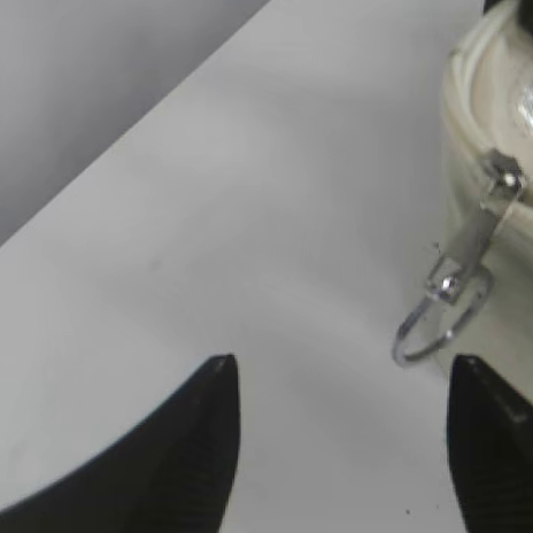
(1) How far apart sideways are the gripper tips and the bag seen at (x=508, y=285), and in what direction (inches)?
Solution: Approximately 1.9 inches to the right.
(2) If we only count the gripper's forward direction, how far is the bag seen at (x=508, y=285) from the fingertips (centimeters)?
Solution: 4.5 centimeters in the pointing direction.
